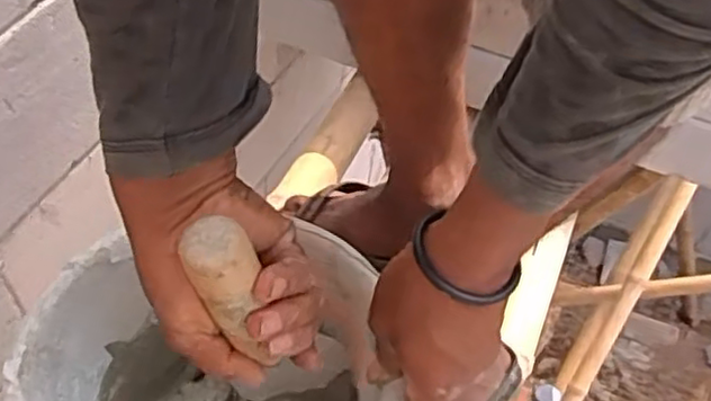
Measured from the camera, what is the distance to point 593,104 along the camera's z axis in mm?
320

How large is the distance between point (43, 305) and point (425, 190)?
335 mm

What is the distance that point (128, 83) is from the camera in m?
0.32

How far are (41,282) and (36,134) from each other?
17.0cm

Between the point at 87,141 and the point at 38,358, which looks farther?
the point at 87,141

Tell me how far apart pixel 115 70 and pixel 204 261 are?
9.1 centimetres

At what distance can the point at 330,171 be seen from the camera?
2.803 ft

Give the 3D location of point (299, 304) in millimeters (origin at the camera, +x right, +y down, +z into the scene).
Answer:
(-30, 55, 375)

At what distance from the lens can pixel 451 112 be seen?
0.62 meters

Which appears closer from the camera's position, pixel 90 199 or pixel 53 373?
pixel 53 373

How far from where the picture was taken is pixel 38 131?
0.74 m

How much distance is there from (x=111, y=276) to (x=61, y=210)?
326 millimetres

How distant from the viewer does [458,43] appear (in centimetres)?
58.6

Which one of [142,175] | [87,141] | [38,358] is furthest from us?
[87,141]

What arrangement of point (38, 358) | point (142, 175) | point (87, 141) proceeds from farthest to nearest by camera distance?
point (87, 141)
point (38, 358)
point (142, 175)

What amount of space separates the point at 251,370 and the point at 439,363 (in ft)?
0.34

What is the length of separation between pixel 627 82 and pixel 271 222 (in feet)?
0.58

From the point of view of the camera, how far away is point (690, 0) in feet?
0.96

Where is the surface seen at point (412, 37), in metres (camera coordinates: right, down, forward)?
(0.039, -0.119, 0.579)

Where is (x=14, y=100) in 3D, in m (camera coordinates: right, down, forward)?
(-0.329, -0.094, 0.689)

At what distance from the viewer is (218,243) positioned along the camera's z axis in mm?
328

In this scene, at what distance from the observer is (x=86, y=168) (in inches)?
32.55
